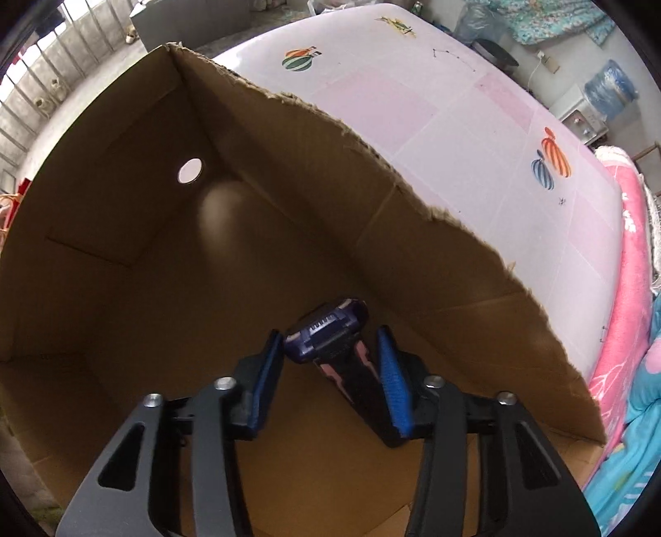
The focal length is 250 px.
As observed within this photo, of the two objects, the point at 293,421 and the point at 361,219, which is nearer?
the point at 361,219

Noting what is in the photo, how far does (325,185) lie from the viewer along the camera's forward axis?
9.0cm

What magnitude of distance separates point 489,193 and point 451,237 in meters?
0.177

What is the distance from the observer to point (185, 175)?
14.5cm

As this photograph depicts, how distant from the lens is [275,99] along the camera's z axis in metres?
0.061

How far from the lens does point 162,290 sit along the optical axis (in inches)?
5.91

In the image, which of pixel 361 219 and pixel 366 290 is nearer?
pixel 361 219

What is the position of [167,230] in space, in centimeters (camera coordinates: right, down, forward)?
(-11.7, -3.1, 15.7)

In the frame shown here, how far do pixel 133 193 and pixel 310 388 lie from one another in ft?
0.533

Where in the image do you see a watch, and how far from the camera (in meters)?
(330, 331), 0.106 meters

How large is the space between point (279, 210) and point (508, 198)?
205 millimetres

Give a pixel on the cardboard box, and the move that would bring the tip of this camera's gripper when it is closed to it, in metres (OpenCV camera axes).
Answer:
[123,247], offset (-0.139, -0.054, 0.002)

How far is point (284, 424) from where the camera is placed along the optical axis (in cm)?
14.3

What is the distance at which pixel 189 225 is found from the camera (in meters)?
0.159

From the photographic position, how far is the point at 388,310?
0.518ft

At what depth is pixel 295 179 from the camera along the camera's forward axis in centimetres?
10.4

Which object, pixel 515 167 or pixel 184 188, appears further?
pixel 515 167

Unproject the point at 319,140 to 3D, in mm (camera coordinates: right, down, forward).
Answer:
(-2, -39, 68)

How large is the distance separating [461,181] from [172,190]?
22.4 cm
